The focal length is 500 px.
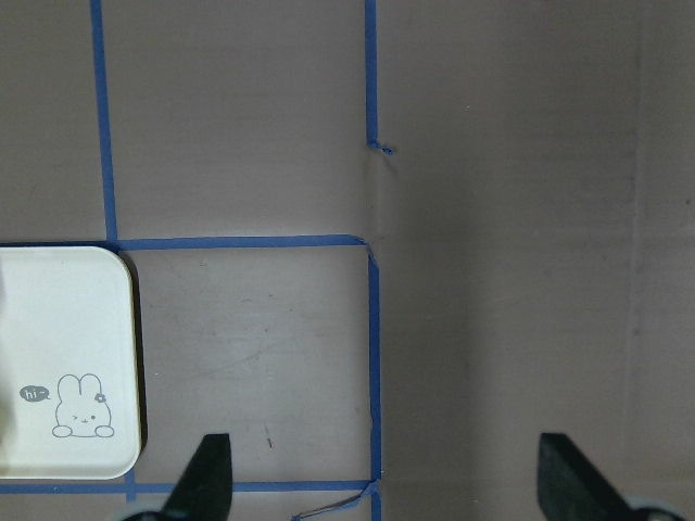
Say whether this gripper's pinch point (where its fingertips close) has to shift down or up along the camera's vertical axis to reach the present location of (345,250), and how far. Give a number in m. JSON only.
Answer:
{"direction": "up", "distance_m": 0.069}

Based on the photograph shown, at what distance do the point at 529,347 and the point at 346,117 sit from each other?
27.3cm

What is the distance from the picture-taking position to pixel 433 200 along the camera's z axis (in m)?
0.46

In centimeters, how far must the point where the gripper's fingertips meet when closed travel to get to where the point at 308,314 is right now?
31.8

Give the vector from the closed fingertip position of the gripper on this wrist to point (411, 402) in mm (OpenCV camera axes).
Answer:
(46, 77, 323)

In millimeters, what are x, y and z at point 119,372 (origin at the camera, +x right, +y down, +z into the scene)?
(-220, 105, 481)

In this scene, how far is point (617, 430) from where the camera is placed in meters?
0.48

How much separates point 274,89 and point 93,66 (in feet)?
0.53

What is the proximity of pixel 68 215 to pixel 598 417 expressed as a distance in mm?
535

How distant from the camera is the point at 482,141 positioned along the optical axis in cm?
45.4

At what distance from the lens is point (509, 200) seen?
0.46 meters

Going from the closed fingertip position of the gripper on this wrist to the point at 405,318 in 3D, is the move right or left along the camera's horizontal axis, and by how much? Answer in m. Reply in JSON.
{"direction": "right", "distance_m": 0.040}

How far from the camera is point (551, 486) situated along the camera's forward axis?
0.14m

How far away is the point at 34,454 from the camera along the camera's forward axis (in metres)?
0.49

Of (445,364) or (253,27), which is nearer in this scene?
(253,27)

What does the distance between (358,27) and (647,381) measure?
0.42 meters

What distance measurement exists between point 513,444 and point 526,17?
39.4 cm

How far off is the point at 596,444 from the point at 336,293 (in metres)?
0.29

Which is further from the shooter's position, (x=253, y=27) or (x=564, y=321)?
(x=564, y=321)

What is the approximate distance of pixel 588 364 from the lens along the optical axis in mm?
478

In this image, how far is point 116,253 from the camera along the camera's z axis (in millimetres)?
469

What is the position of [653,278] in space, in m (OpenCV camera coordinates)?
(0.282, 0.015, 0.468)

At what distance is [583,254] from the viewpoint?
18.32 inches

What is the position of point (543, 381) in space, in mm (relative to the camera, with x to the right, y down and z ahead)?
(184, 113, 480)
